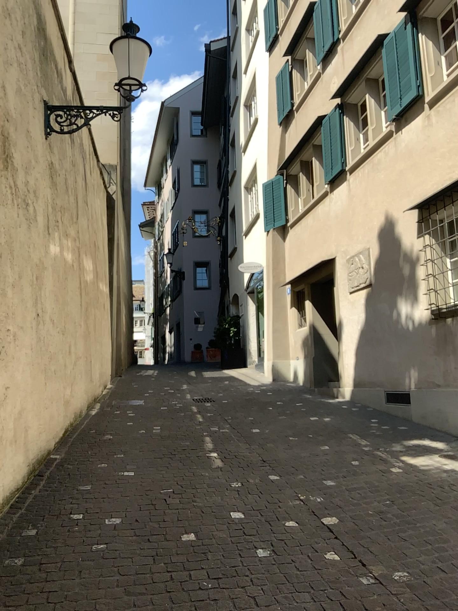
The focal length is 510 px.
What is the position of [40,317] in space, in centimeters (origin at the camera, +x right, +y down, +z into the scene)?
(-174, 13, 470)

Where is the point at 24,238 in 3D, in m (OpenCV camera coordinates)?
(-1.77, -0.56, 4.39)

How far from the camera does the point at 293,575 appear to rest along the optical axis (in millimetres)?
2883

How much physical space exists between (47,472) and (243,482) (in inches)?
67.5

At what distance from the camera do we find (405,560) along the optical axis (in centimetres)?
305

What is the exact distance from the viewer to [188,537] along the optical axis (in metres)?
3.32

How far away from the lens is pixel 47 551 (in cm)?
310

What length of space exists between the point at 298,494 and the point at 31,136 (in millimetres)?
3928

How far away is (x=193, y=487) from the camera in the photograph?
14.0ft

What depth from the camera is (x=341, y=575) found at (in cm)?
289

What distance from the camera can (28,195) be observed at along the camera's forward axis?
14.8ft

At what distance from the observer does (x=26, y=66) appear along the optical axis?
15.7 feet

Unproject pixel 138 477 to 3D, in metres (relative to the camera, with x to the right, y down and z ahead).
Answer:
(-0.80, 1.52, 4.47)

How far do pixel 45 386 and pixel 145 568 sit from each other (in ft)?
7.49

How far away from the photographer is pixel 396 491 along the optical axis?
164 inches
